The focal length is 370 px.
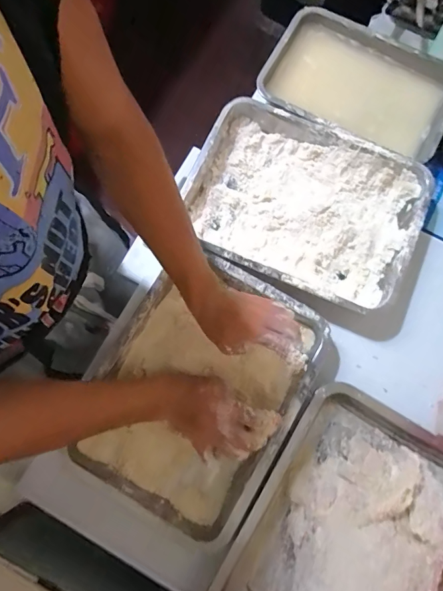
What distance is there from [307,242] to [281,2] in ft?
4.440

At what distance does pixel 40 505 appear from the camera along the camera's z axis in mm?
513

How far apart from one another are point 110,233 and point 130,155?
258 millimetres

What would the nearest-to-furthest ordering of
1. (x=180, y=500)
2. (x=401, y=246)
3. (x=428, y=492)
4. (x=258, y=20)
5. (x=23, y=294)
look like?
(x=23, y=294)
(x=428, y=492)
(x=180, y=500)
(x=401, y=246)
(x=258, y=20)

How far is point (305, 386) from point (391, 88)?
0.533 meters

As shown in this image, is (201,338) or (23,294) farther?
(201,338)

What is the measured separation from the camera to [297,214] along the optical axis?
59.2 cm

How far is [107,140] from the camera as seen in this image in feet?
1.251

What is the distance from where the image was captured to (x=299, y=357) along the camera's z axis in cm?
44.5

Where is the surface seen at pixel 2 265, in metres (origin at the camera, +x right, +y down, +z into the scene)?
(-0.173, -0.023, 0.295)

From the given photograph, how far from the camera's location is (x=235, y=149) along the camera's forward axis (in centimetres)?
63.3

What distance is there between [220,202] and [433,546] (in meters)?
0.530

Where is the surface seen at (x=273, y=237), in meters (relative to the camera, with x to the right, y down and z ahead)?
(0.082, -0.091, 0.595)

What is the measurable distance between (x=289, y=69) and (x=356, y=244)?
34.1 cm

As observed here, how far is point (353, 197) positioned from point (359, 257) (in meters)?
0.103

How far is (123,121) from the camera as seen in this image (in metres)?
0.367

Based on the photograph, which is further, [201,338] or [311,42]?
[311,42]

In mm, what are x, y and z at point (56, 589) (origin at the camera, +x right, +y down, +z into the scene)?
(-199, 353, 442)

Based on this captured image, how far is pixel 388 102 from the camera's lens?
2.139 ft

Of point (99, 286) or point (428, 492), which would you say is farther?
point (99, 286)

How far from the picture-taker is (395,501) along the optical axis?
413 mm

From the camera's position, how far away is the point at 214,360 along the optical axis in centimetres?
55.3

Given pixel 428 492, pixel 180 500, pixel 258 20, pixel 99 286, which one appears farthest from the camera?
pixel 258 20
